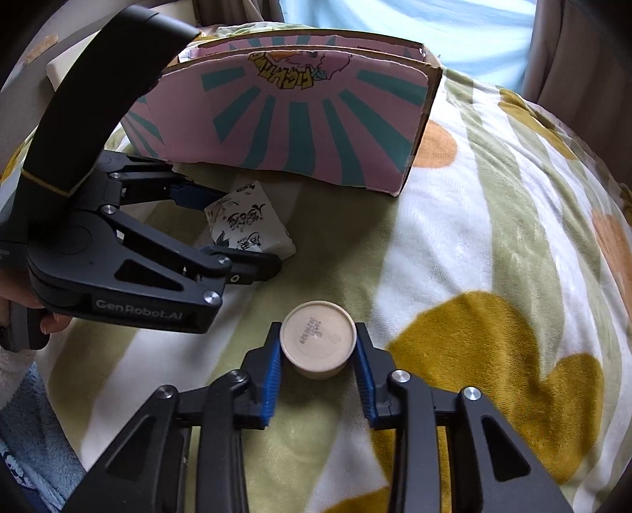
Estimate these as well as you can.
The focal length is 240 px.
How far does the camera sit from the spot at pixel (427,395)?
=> 6.6 centimeters
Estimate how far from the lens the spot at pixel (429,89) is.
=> 9.1 centimeters
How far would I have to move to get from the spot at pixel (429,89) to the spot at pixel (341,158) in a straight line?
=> 7.6 centimeters
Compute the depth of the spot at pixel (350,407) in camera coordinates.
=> 10.4 centimeters
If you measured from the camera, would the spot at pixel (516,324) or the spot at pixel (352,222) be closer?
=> The spot at pixel (516,324)
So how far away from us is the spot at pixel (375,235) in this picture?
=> 15.0 centimeters
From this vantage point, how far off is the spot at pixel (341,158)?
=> 15.0 centimeters
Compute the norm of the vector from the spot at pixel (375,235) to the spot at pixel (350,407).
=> 10.2 centimeters
